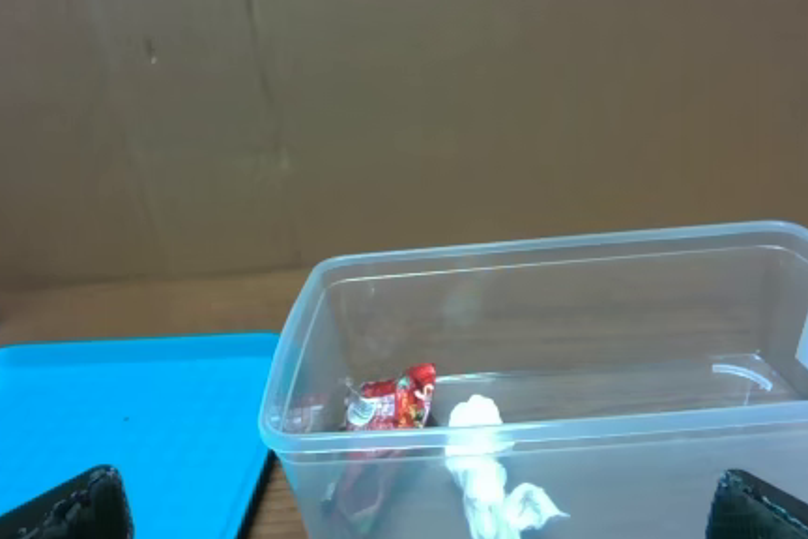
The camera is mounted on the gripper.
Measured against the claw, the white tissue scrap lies right.
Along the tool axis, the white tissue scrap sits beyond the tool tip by 5.4 inches.
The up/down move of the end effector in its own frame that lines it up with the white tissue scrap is 5.7 inches down.
